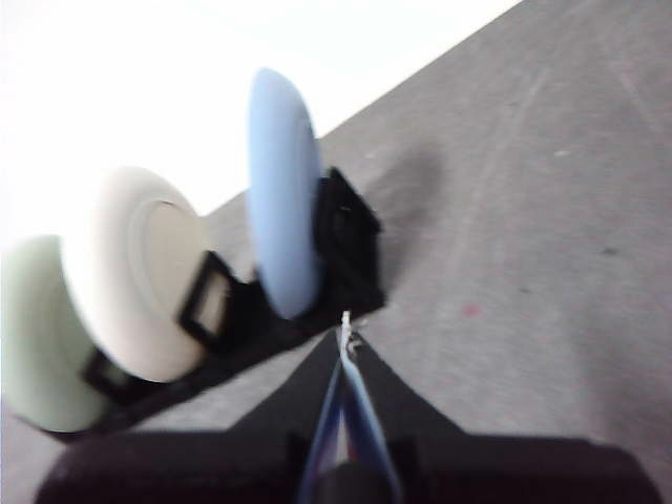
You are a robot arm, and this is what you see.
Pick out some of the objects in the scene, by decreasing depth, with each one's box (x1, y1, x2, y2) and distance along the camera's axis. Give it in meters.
white plate: [1, 236, 109, 432], 0.427 m
white plate: [63, 168, 211, 382], 0.380 m
white plate: [248, 69, 322, 319], 0.306 m

